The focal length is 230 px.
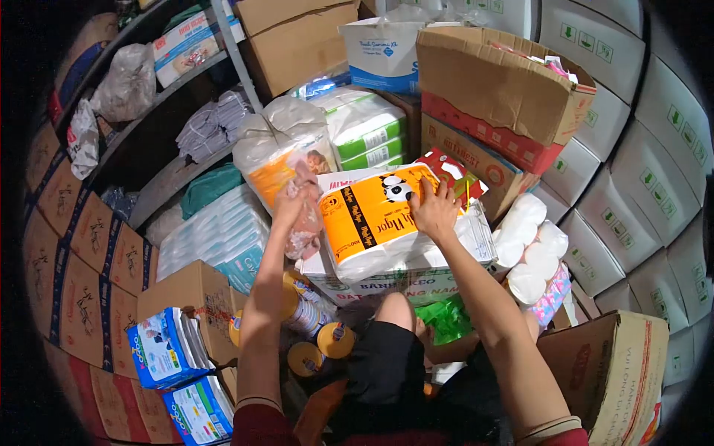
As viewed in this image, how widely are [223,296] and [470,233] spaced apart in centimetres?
88.8

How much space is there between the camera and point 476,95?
44.6 cm

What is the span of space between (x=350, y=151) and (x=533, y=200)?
0.67 meters

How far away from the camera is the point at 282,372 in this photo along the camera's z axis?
63.2 centimetres

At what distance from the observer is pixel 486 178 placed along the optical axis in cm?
60.4

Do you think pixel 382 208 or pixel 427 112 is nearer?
pixel 382 208

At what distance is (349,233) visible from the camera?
17.84 inches

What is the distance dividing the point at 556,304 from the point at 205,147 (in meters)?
1.70

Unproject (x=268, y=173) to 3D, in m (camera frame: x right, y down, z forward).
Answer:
(-0.317, -0.156, 0.638)

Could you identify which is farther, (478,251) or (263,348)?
(478,251)

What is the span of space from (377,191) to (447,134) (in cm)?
35.0

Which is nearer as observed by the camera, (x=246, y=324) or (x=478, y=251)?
(x=246, y=324)

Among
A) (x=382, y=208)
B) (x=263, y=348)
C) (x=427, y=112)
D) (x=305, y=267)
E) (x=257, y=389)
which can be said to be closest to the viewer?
(x=257, y=389)

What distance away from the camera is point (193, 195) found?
102.1cm

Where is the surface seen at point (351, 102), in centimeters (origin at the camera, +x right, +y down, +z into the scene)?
(-8.4, -49.0, 82.3)

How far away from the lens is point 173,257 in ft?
2.82

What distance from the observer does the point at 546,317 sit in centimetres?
59.6

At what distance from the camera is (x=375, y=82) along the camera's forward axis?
0.79m

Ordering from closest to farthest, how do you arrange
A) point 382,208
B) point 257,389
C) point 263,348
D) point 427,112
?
point 257,389 < point 263,348 < point 382,208 < point 427,112

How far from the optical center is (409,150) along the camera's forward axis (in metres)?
1.01

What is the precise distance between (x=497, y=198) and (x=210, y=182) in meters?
1.36

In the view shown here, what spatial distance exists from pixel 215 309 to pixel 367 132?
0.82m

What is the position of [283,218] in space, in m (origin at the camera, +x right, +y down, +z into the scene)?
(-0.168, -0.012, 0.410)
